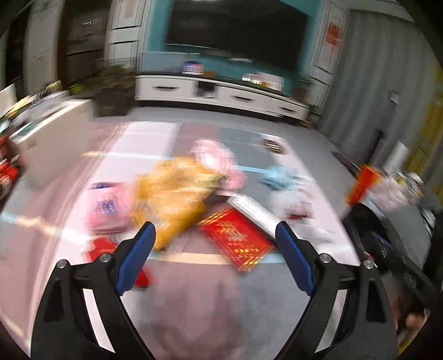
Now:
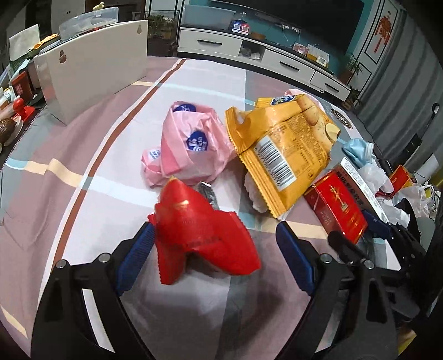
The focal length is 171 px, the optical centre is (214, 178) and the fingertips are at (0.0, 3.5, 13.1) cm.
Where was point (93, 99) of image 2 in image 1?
[58, 170]
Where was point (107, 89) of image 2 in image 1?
[65, 162]
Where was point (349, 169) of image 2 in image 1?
[243, 204]
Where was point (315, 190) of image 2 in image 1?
[204, 227]
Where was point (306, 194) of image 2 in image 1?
[200, 231]
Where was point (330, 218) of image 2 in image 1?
[221, 247]
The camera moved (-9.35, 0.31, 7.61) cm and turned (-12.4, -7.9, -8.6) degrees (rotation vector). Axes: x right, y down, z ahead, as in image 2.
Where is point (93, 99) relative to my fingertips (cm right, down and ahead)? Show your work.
Match in image 1: (58, 170)
Lens distortion: too large to triangulate
Estimated depth ≈ 18.2 cm
Right of the camera ≈ -17.6 cm
Down from the camera ≈ -11.4 cm
Offset = (right, down, depth) − fingertips = (-17.6, -11.4, 18.2) − (0.0, 3.5, 13.1) = (-17.6, -14.9, 5.1) cm
Would the fingertips close on that exact spot? no
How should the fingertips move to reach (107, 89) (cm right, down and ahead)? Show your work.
Match in image 1: (65, 162)
Lens distortion: too large to triangulate
Estimated depth ≈ 19.8 cm
Right of the camera ≈ -16.5 cm
Down from the camera ≈ -13.6 cm
Offset = (right, down, depth) − fingertips = (-16.5, -13.6, 19.8) − (0.0, 3.5, 13.1) = (-16.5, -17.1, 6.7) cm
Would the fingertips close on that exact spot? no
